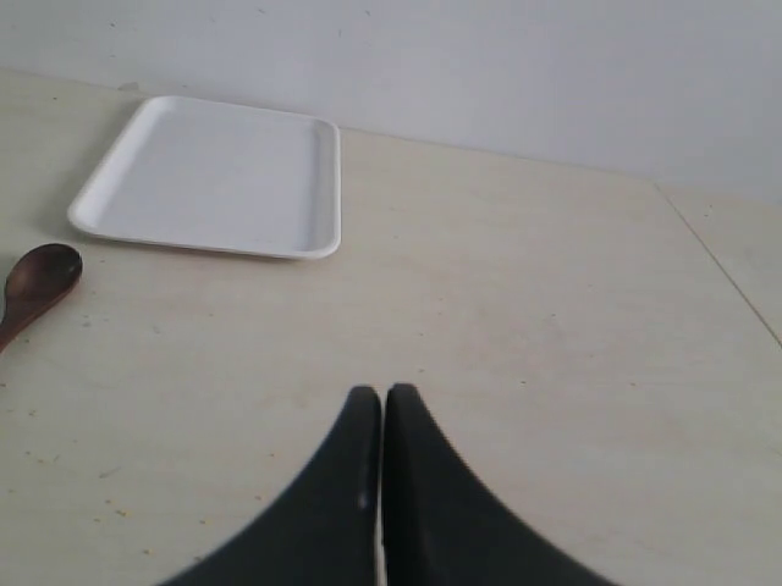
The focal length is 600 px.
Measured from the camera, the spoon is 37.4 centimetres away.
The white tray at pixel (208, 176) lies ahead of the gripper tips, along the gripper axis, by 42.2 centimetres.
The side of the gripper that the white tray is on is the left.
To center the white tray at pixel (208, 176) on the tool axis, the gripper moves 15.2 centimetres to the left and 3.7 centimetres down.
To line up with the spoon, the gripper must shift left.
